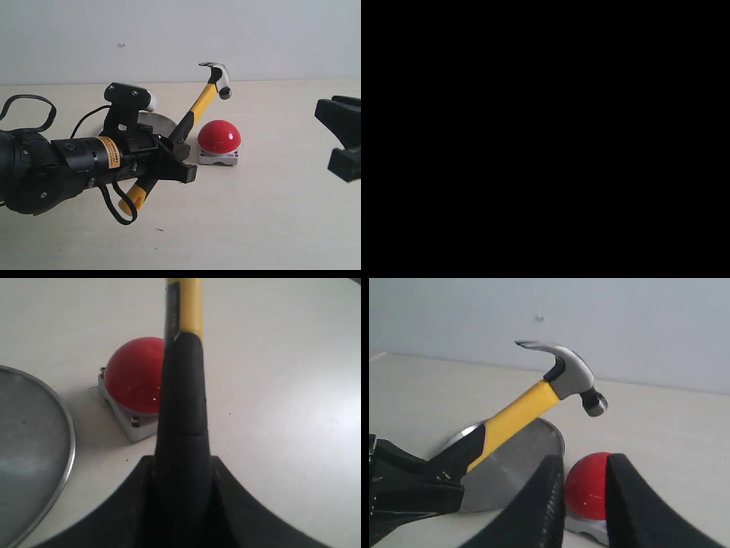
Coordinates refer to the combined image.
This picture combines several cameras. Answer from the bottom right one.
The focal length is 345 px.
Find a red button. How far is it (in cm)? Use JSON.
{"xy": [587, 492], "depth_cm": 37.7}
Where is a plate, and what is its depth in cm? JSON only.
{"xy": [509, 468], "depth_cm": 51.2}
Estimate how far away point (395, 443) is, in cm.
60.5
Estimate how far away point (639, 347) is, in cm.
65.0
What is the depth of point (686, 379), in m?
0.64
